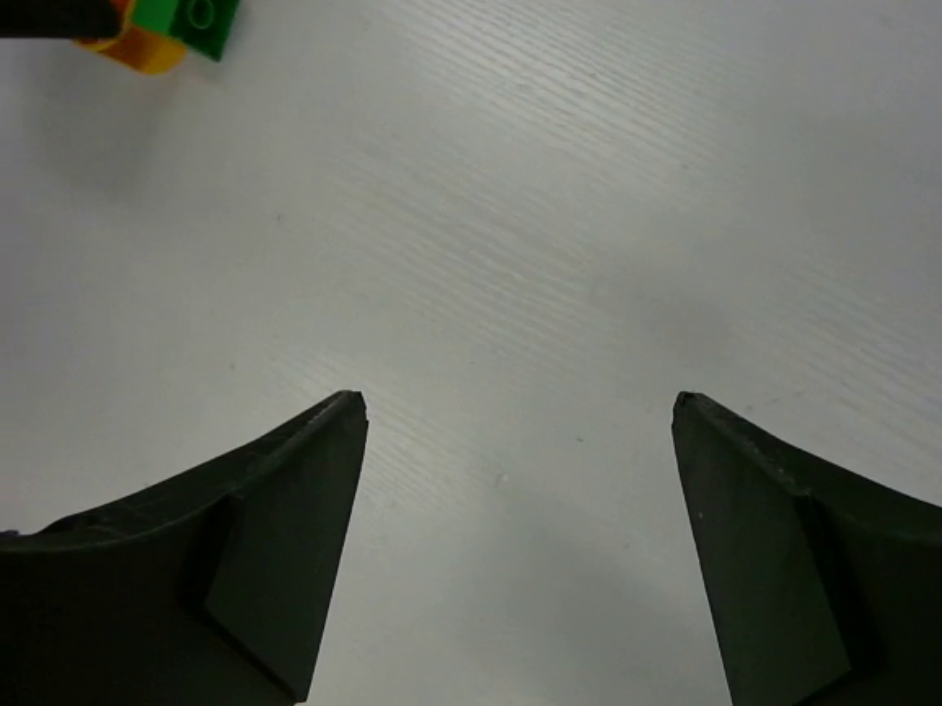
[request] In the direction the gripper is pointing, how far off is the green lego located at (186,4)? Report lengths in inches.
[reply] The green lego located at (186,4): 7.0 in.
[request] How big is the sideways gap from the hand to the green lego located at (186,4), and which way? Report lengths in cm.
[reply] That's 13.3 cm left.
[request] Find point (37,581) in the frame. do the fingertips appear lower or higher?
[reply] In the frame, the fingertips appear higher than point (37,581).
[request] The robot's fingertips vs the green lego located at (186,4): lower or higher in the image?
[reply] The robot's fingertips are lower in the image.
